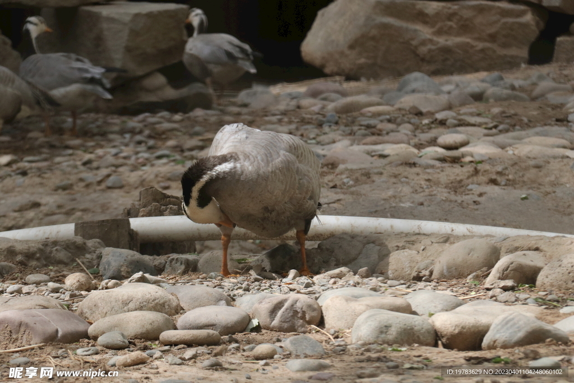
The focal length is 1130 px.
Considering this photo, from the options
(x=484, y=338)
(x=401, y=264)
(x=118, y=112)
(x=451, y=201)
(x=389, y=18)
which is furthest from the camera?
(x=389, y=18)

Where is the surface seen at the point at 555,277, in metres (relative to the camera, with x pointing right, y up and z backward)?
(1.45, -0.46, -6.12)

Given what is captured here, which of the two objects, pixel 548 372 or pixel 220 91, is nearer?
pixel 548 372

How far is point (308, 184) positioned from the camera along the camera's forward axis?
7.84 metres

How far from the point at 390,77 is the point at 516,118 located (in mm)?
10047

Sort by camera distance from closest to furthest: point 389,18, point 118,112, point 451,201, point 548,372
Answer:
point 548,372, point 451,201, point 118,112, point 389,18

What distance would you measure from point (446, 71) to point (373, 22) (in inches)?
89.2

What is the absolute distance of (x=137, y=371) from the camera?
464cm

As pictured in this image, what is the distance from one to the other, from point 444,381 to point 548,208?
6975mm

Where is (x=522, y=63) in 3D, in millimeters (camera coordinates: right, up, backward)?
(5691, 3086, -27297)

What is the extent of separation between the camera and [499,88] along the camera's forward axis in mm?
20719

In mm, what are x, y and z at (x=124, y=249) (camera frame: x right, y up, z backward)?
(-1248, -444, -8695)

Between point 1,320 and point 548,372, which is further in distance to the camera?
point 1,320

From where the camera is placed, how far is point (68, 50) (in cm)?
2106

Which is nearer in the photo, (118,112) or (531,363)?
(531,363)

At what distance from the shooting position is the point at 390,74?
2744 centimetres

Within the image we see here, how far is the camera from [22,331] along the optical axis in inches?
209

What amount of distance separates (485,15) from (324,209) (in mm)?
16606

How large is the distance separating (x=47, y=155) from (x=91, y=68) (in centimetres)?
204

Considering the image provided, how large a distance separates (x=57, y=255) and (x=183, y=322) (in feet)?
8.53

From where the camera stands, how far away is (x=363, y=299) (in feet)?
19.0

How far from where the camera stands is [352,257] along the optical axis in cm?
822

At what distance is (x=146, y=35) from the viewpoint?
2089 centimetres
